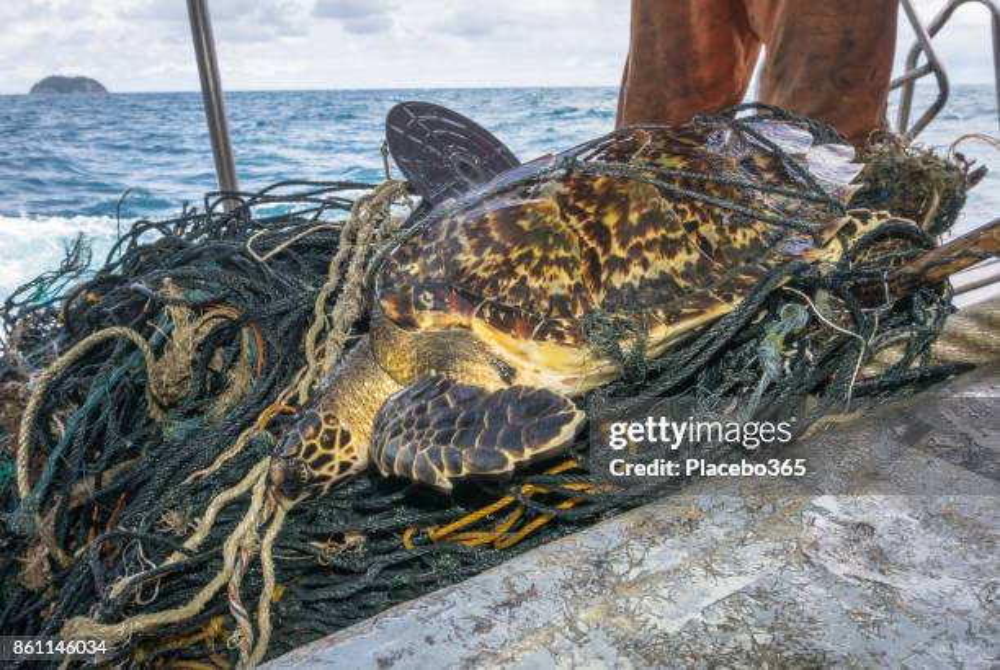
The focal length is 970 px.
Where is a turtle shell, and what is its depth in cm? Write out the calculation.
Pixel: (607, 239)
Edges: (375, 288), (842, 193)
Size in the image = sqrt((842 - 375)^2 + (288 - 193)^2) = 477 px
Physical size ≈ 44.7 cm
Depth = focal length * physical size / size in the image = 970 * 44.7 / 477 = 90.9 cm
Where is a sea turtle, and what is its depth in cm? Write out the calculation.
Pixel: (544, 278)
Edges: (275, 455), (834, 146)
Size in the image = sqrt((834 - 275)^2 + (455 - 146)^2) = 639 px
Physical size ≈ 59.4 cm
Depth = focal length * physical size / size in the image = 970 * 59.4 / 639 = 90.2 cm
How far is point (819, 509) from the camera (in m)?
0.703
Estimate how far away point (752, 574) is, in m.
0.652
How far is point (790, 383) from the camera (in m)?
0.825
